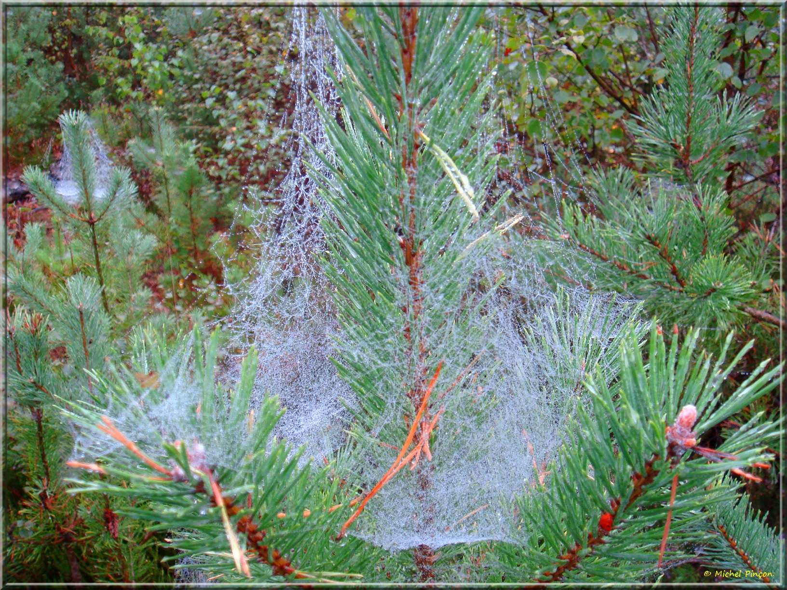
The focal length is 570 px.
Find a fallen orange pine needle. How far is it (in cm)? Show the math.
Location: (399, 458)
Endpoints: (339, 538), (441, 362)
Span in pixels = sqrt((441 - 339)^2 + (538 - 362)^2) = 203 px
Actual span: about 8.9 cm
Depth = focal length * actual span / span in pixels = 570 * 8.9 / 203 = 25.0 cm
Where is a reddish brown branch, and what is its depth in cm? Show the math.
Location: (742, 554)
Endpoints: (716, 523), (768, 583)
Span in pixels = sqrt((768 - 716)^2 + (583 - 523)^2) = 79 px
Actual span: about 4.6 cm
Depth = focal length * actual span / span in pixels = 570 * 4.6 / 79 = 33.2 cm
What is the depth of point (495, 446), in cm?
28.8
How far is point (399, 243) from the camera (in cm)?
23.2
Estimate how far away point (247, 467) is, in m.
0.20
